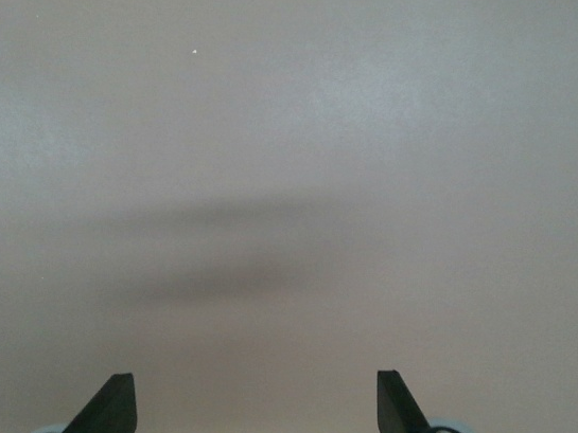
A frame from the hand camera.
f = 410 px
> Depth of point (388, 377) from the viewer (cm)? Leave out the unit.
15.2
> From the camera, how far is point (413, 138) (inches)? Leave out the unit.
21.2
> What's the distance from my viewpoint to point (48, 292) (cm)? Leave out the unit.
60.6
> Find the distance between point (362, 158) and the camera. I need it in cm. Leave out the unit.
54.7
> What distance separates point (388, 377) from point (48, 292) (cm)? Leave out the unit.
60.8
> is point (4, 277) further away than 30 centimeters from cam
Yes.
